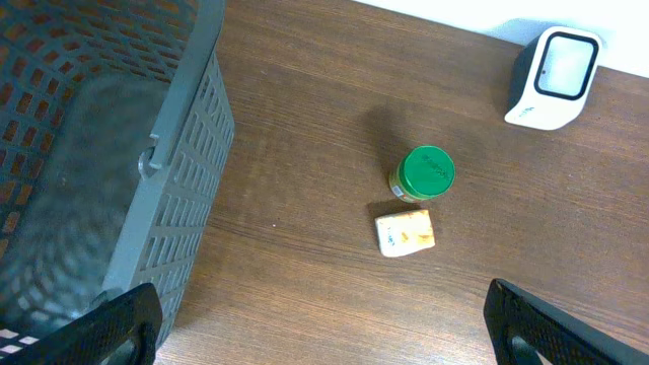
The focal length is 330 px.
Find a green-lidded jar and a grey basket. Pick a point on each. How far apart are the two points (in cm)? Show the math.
Green-lidded jar: at (422, 176), depth: about 42.0 cm
Grey basket: at (118, 123), depth: about 48.4 cm
Offset in the image plane: about 43.9 cm
Depth offset = 48.4 - 42.0 = 6.4 cm
Total distance = sqrt(offset in the image plane^2 + depth offset^2) = sqrt(43.9^2 + 6.4^2) = 44.4 cm
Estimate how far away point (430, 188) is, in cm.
41.9
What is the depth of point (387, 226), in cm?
46.5
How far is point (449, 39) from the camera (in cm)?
54.9
